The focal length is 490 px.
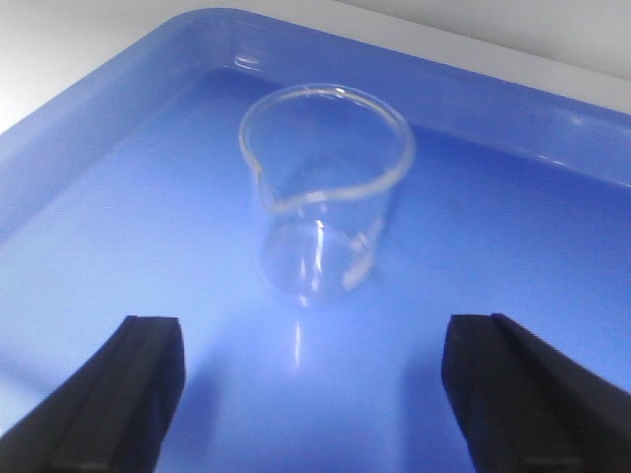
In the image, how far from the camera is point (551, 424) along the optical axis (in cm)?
7.4

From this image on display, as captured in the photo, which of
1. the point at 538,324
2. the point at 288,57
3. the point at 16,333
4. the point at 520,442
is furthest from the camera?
the point at 288,57

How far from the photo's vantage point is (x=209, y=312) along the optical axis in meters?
0.204

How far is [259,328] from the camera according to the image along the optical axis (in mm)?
202

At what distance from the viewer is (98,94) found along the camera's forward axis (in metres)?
0.244

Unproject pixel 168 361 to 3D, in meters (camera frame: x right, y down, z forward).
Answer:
(-0.029, 0.028, 0.098)

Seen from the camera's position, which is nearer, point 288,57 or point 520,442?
point 520,442

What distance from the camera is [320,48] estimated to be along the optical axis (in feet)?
0.958

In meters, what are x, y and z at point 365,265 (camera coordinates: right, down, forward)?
(0.023, 0.021, 0.224)

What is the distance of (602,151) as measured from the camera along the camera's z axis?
0.268 meters

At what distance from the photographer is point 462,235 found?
0.240 m

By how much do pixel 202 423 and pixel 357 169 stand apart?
0.486 feet

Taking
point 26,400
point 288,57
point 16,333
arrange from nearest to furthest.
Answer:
1. point 26,400
2. point 16,333
3. point 288,57

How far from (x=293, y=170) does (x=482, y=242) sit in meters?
0.103

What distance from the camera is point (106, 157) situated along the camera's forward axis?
250 mm

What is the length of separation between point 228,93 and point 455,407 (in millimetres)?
243

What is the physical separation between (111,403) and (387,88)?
248 millimetres

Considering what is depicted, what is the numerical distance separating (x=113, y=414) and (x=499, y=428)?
0.195ft

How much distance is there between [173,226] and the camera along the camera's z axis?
0.230 m

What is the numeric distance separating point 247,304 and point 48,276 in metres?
0.083

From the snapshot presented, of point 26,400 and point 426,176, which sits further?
point 426,176

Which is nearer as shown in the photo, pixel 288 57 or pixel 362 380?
pixel 362 380

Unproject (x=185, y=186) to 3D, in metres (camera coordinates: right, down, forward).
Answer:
(-0.065, -0.017, 0.247)
